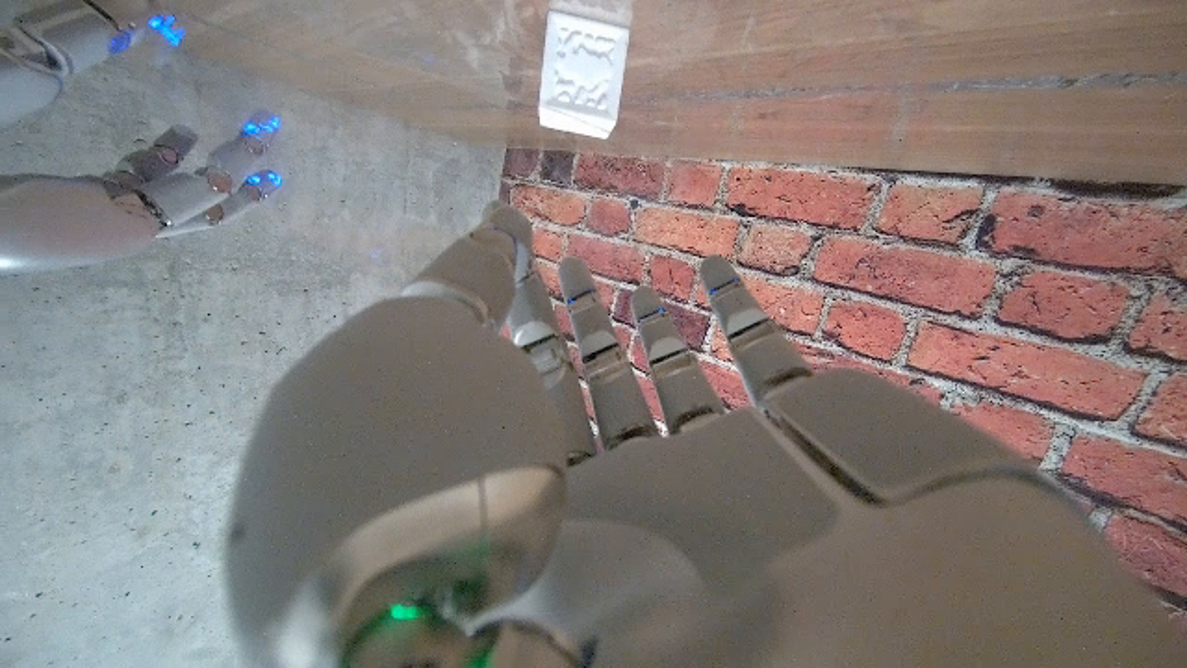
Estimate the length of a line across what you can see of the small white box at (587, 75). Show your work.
True span ≈ 5.3 cm
Edges: (542, 69), (622, 81)
Apparent span = √((622 − 542)² + (81 − 69)²) = 81 px
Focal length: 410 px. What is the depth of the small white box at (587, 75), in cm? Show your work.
Depth = focal length × true span ÷ apparent span = 410 × 5.3 ÷ 81 = 26.8 cm
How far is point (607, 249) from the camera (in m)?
0.761
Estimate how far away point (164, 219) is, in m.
0.240
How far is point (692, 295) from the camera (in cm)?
67.0
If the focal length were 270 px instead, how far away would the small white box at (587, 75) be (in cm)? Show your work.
Depth = focal length × true span ÷ apparent span = 270 × 5.3 ÷ 81 = 17.7 cm
